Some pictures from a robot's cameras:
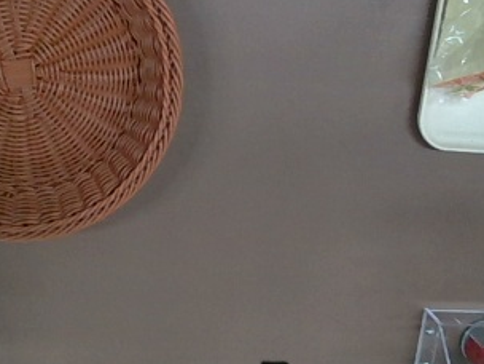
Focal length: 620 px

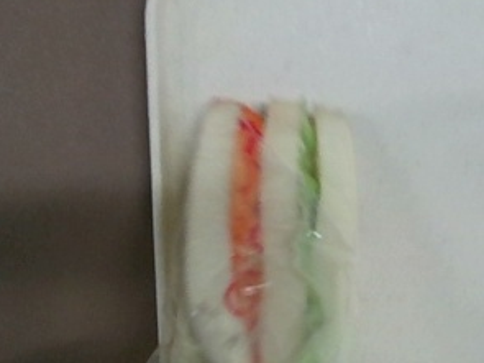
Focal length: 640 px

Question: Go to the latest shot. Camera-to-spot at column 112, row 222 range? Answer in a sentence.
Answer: From the lens, the spot at column 112, row 222 is about 9.3in away.

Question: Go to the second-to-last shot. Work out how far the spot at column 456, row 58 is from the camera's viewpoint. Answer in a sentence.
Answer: Relative to the camera, the spot at column 456, row 58 sits at a depth of 24.5in.

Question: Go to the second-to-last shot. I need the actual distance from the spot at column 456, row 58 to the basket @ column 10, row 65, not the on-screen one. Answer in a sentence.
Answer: A straight line from the spot at column 456, row 58 to the basket @ column 10, row 65 would be 16.9in long.

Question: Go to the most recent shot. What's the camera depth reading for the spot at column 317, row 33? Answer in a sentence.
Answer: The depth of the spot at column 317, row 33 is 9.2in.

